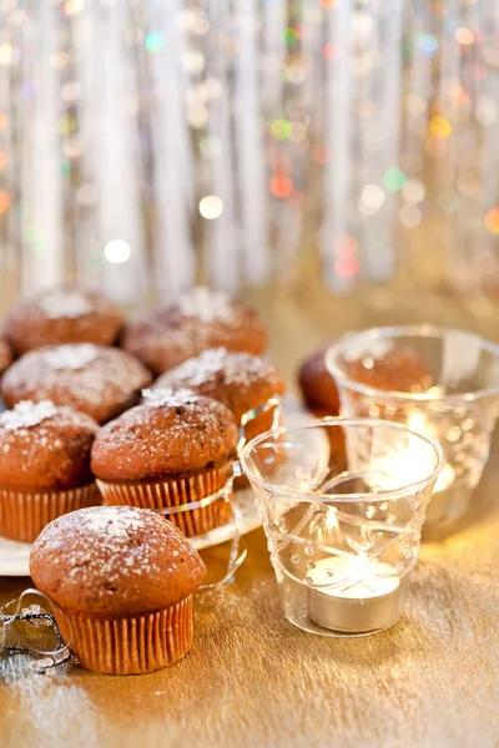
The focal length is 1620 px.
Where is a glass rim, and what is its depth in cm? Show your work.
Location: (342, 496)
Opposite edges: (240, 459), (444, 461)
Apparent size = √((444 - 240)² + (461 - 459)²) = 204 px
Physical size ≈ 8.0 cm
Depth = focal length × physical size / apparent size = 1620 × 8.0 / 204 = 63.5 cm
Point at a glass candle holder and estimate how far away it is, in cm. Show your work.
Location: (343, 517)
Opposite edges: (341, 420), (343, 635)
Apparent size = √((343 - 341)² + (635 - 420)²) = 215 px
Physical size ≈ 8.8 cm
Depth = focal length × physical size / apparent size = 1620 × 8.8 / 215 = 66.3 cm
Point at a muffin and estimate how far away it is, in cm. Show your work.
Location: (119, 587)
Opposite edges: (64, 516), (176, 661)
Apparent size = √((176 - 64)² + (661 - 516)²) = 183 px
Physical size ≈ 7.0 cm
Depth = focal length × physical size / apparent size = 1620 × 7.0 / 183 = 62.0 cm
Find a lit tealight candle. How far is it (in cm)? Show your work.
Location: (354, 596)
Opposite edges: (308, 591), (402, 601)
Apparent size = √((402 - 308)² + (601 - 591)²) = 95 px
Physical size ≈ 3.8 cm
Depth = focal length × physical size / apparent size = 1620 × 3.8 / 95 = 64.8 cm
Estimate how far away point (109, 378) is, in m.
0.773
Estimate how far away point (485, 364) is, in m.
0.800
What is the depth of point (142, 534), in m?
0.625
